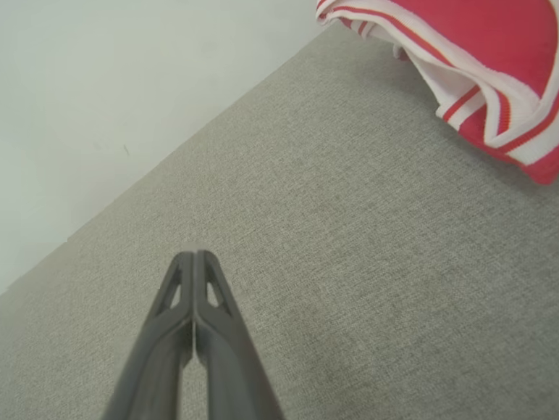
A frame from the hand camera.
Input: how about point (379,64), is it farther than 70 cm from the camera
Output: No.
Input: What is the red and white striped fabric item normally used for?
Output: It looks like a piece of clothing, which is normally worn on the body.
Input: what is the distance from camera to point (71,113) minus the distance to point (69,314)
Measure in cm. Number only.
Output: 24.5
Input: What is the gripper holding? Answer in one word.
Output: Nothing
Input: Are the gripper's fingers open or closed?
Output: The gripper's fingers are closed, or very nearly so, with their tips together.
